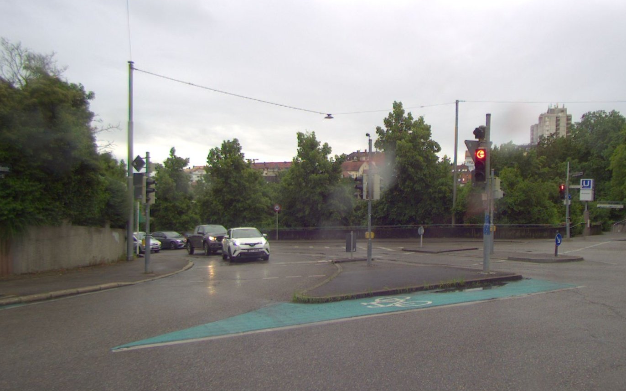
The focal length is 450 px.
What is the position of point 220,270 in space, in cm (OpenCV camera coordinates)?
(-301, 236, 1491)

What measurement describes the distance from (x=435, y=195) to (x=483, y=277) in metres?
22.9

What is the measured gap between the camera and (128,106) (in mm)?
21611

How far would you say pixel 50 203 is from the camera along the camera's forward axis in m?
15.1

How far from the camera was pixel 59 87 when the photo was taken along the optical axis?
13680 mm

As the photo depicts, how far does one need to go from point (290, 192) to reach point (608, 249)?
27.3 m

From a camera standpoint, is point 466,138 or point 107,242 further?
point 107,242

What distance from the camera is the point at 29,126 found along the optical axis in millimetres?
13308

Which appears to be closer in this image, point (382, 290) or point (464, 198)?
point (382, 290)

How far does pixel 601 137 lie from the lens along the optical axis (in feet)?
244

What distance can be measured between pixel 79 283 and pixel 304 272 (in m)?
5.76

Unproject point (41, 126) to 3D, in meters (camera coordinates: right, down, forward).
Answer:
(-7.87, -1.91, 13.81)

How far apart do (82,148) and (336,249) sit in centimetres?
1189

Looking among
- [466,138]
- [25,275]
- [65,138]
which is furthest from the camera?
[65,138]

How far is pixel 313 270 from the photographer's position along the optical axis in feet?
45.0

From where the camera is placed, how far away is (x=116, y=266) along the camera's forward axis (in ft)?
53.3

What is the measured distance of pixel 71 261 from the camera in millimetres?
16580

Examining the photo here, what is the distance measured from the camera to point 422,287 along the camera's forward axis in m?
9.32

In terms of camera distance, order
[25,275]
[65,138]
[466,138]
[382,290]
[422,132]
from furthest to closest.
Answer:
[422,132] → [65,138] → [25,275] → [466,138] → [382,290]

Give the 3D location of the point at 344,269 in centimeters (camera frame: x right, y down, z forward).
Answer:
(91, 203, 1282)

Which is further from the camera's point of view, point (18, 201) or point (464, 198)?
point (464, 198)

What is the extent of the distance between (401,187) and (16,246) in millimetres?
26563

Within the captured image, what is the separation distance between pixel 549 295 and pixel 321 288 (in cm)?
439
